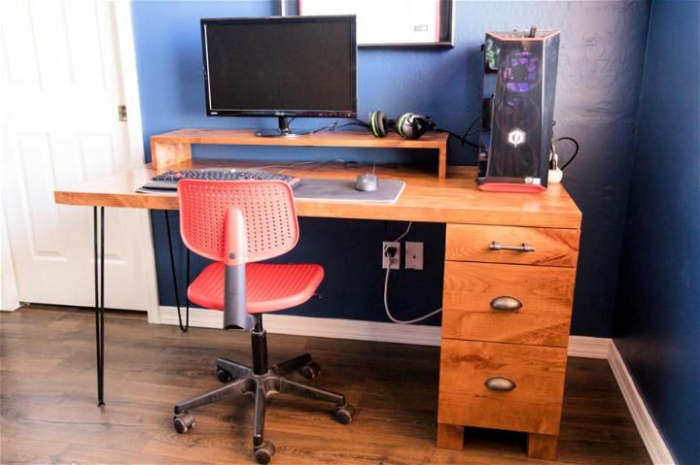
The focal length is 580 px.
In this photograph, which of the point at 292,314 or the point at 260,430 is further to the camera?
the point at 292,314

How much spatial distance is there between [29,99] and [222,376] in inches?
58.4

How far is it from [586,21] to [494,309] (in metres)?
1.09

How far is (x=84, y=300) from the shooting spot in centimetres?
273

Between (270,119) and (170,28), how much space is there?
523mm

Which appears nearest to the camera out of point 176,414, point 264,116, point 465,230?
point 465,230

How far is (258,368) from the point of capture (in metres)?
1.88

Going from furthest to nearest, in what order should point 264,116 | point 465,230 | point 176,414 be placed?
point 264,116, point 176,414, point 465,230

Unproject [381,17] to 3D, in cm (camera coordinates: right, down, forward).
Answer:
(11, -77, 208)

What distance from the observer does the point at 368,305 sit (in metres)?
2.40

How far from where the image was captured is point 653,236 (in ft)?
6.00

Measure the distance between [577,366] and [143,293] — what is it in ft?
6.15

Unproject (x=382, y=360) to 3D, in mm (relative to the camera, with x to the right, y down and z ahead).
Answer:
(128, 503, 2266)

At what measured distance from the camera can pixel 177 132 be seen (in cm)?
224

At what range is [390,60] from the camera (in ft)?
7.02

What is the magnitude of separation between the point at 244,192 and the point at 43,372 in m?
1.30

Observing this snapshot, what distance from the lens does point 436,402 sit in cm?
200

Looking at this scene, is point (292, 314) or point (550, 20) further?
point (292, 314)

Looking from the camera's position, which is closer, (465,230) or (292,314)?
(465,230)

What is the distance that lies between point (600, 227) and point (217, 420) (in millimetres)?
1533

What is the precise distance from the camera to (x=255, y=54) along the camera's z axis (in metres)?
2.04

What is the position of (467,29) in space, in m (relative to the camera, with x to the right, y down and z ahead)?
(0.42, -0.72, 2.06)

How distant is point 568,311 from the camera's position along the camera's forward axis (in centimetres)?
156
